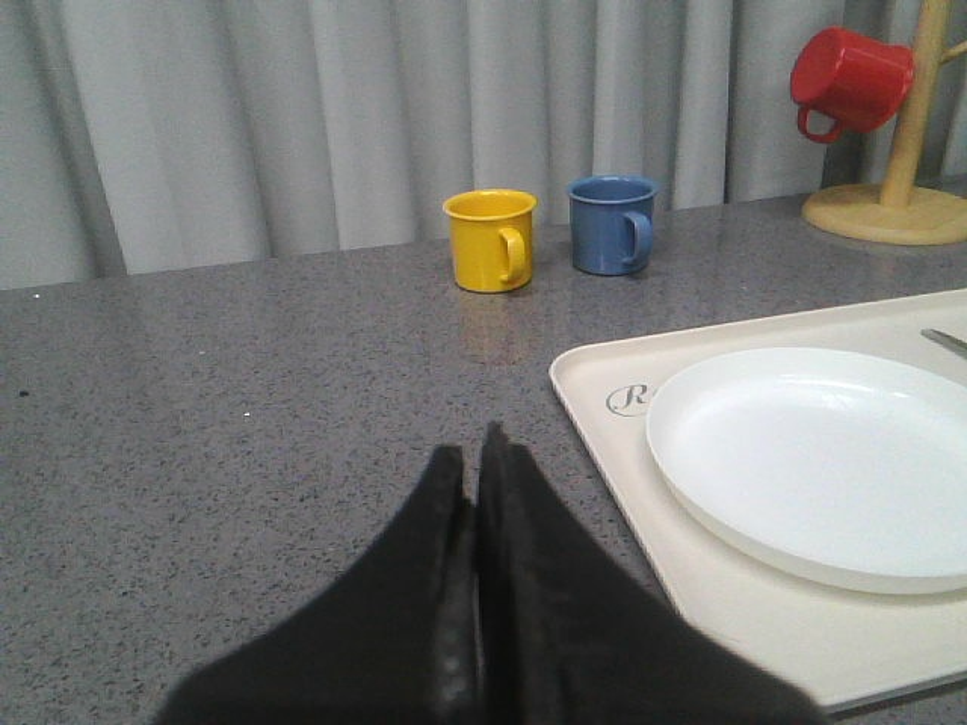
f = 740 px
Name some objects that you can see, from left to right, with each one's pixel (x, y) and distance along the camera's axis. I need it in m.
- yellow mug: [490, 230]; 0.591 m
- blue mug: [611, 215]; 0.611 m
- white plate: [840, 468]; 0.381 m
- beige tray: [846, 648]; 0.288 m
- red mug: [860, 82]; 0.615 m
- wooden mug holder: [896, 210]; 0.703 m

